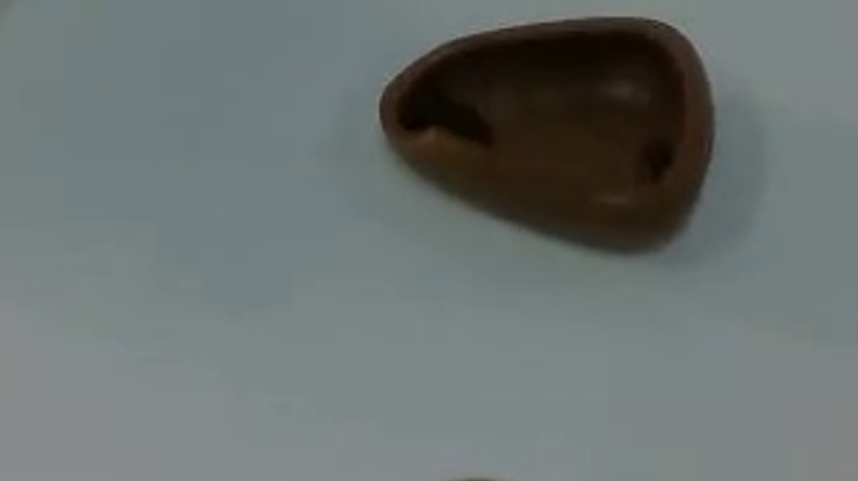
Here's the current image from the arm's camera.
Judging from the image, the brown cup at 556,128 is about 0.092 meters long.
